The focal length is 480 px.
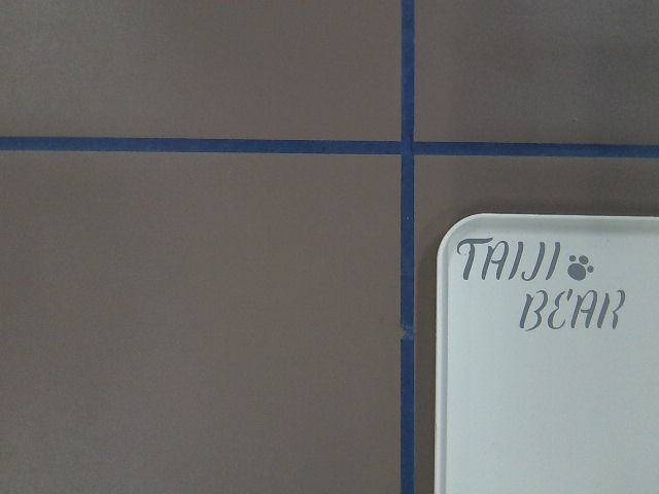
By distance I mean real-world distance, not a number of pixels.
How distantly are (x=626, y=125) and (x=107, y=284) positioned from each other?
0.403m

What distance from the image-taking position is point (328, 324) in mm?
352

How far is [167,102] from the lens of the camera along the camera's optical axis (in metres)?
0.347

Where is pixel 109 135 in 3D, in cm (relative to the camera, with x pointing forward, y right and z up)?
(34.5, -15.9, 8.3)

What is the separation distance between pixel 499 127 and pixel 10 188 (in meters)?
0.359

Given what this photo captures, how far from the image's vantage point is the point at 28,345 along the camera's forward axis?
342 millimetres

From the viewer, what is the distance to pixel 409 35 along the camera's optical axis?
35.5cm

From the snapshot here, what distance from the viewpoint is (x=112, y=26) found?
0.346 metres

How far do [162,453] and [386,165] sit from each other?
0.873 ft

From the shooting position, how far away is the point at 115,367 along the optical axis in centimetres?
34.5

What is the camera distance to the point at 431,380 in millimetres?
354

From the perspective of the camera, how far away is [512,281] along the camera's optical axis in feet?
1.167

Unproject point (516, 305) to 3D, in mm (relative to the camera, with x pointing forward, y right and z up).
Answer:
(356, 138, -41)

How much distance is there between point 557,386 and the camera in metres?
0.356

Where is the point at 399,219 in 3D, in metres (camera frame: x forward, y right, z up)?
(0.354, 0.051, 0.022)

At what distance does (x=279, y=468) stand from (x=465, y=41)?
1.129ft

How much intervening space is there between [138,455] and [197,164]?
21.5 cm

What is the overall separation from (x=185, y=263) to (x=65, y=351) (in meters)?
0.106
